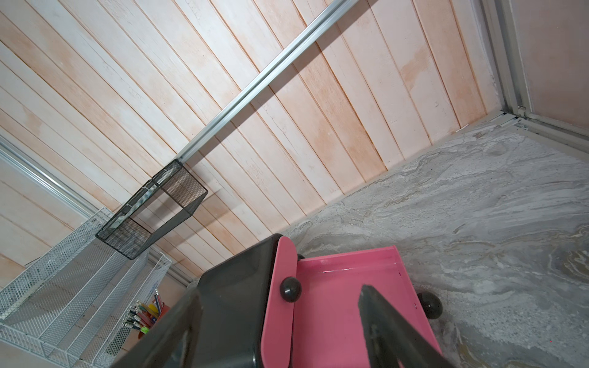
Does the black knob near (291, 289) lie left or right of the jaws?
A) left
B) right
B

Estimate how much forward motion is left before the fingertips come level with the black knob near (291, 289).
A) 8.9 inches
B) 2.9 inches
C) 5.1 inches
D) 15.6 inches
C

